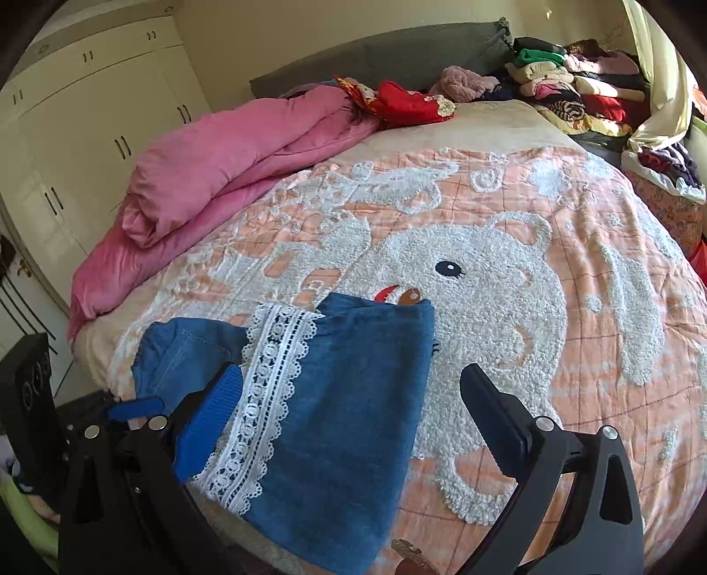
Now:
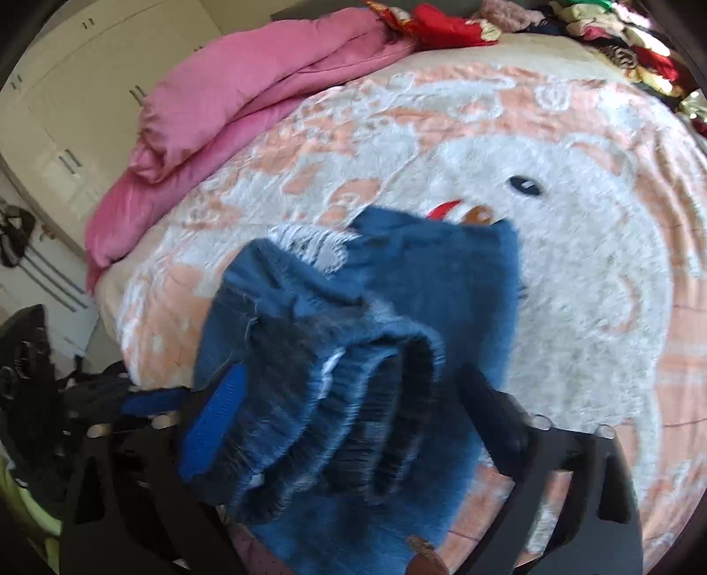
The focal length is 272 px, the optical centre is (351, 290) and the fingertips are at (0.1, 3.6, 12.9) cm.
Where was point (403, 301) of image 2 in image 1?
[354, 359]
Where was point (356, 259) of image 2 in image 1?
[324, 331]
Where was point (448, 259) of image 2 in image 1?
[384, 329]
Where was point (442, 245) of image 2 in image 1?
[381, 320]
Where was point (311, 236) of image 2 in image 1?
[291, 314]
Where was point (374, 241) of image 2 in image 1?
[336, 318]
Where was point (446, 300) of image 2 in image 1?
[381, 357]
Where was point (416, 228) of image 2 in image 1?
[364, 309]
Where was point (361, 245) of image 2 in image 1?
[327, 321]
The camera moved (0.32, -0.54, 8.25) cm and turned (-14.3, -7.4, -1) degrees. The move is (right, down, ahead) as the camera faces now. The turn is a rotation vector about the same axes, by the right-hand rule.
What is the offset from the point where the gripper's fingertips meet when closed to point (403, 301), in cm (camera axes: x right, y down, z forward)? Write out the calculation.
Same point in image 1: (354, 359)
Lens distortion: small
Corrected for the turn = (354, 359) rotated by (14.3, 7.4, 1) degrees = (388, 290)
Shift in x = 388 - 403 = -15 px
Pixels from centre = 388 - 351 = 37 px
Depth = (focal length * move right - pixels from centre * move ahead) / shift = (272 * 0.32 - 37 * 8.25) / (-15) = (87.04 - 305.25) / (-15) = -218.21 / (-15) = 14.5 cm
Right of the camera = (x - centre x) * depth / focal length = (403 - 351) * 14.5 / 272 = 2.8 cm
Down from the camera = (y - centre y) * depth / focal length = (301 - 290) * 14.5 / 272 = 0.6 cm
Offset = (right, down, depth) - fingertips = (2.8, 0.6, 14.5) - (0.1, 3.6, 12.9) = (2.7, -3.0, 1.6) cm
If I closed now, would that point be between the fingertips? no
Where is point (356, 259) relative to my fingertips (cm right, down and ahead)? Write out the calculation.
Same point in image 1: (324, 331)
Lens distortion: small
Corrected for the turn = (324, 331) rotated by (14.3, 7.4, 1) degrees = (359, 262)
Shift in x = 359 - 356 = 3 px, too small to triangulate
Estimated depth: about 16.5 cm
Right of the camera = (x - centre x) * depth / focal length = (356 - 351) * 16.5 / 272 = 0.3 cm
Down from the camera = (y - centre y) * depth / focal length = (259 - 290) * 16.5 / 272 = -1.9 cm
Offset = (right, down, depth) - fingertips = (0.3, -1.9, 16.5) - (0.1, 3.6, 12.9) = (0.2, -5.5, 3.6) cm
If I closed now, would that point be between the fingertips? no
